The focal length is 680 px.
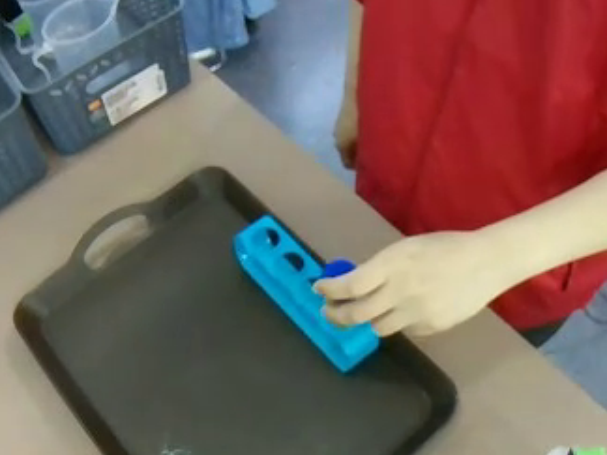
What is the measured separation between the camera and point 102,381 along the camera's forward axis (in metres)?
0.65

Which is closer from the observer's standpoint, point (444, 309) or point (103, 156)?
point (444, 309)

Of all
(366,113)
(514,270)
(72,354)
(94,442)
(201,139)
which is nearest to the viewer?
(514,270)

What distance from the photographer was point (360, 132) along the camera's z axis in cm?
77.8

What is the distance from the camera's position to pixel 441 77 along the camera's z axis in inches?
24.16

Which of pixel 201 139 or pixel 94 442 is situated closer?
pixel 94 442

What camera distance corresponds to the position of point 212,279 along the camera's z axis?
2.324 ft

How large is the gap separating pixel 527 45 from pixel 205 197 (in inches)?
15.69

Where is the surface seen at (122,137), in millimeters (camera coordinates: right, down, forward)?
(-229, -115, 839)

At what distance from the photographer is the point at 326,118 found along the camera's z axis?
6.796 ft

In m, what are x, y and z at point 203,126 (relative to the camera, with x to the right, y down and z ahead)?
(-0.125, -0.126, 0.837)

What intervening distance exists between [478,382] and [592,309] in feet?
3.72

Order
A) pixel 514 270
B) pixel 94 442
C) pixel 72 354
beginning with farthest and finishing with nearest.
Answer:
pixel 72 354
pixel 94 442
pixel 514 270

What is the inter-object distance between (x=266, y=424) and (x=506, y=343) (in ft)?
0.81

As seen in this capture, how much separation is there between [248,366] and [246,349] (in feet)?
0.06

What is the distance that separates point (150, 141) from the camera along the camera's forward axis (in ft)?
2.72

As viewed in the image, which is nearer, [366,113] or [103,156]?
[366,113]

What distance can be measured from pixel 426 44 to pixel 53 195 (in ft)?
1.57

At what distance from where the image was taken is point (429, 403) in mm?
616

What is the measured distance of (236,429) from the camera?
0.61 m

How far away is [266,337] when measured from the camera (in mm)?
666

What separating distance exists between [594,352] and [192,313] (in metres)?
1.21

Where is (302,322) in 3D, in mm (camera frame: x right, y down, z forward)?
(-1, 92, 652)
